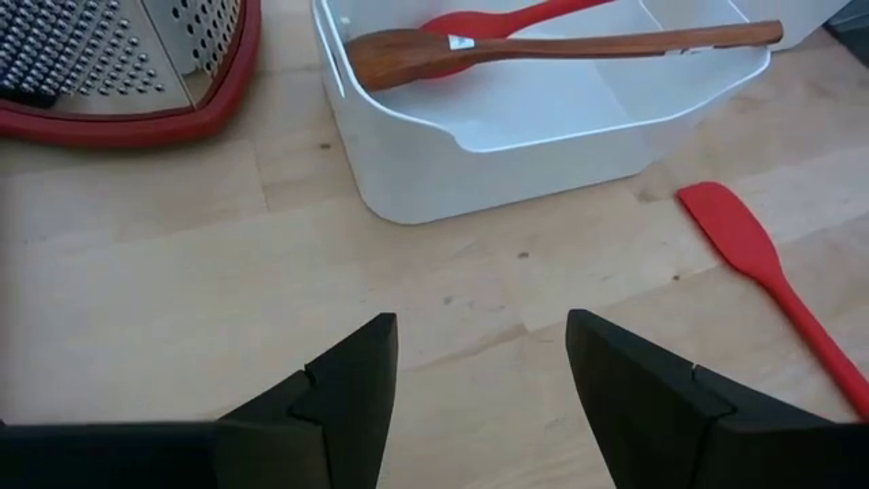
**Question:** Using screen coordinates where y increases downward, is the dy needed to move a cursor from the red handle at pixel (839, 367) to the red spatula at pixel (735, 231) positive or negative?
**Answer:** negative

**Question:** To crop the red handle at pixel (839, 367) out of the photo while keeping the red spoon at pixel (469, 25), which edge should you trim from: bottom or top?
**Answer:** bottom

**Question:** If the red spatula at pixel (735, 231) were stacked directly on top of the brown spoon at pixel (397, 56), which way would the red spatula at pixel (735, 231) have to shift sideways in the image: right or left?
**Answer:** left

**Question:** Would it be wrong to deny that the red handle at pixel (839, 367) is to the right of the red spoon at pixel (469, 25), from the camera's perspective?
**Answer:** yes

**Question:** If a loop walks image rows from top to bottom, which of the brown spoon at pixel (397, 56) or the red spatula at pixel (735, 231) does it hit first?
**Answer:** the brown spoon

**Question:** If a sheet slid horizontally across the camera's lens and covered the red spoon at pixel (469, 25) before the red handle at pixel (839, 367), which side did it come in from, right or left?
**Answer:** left

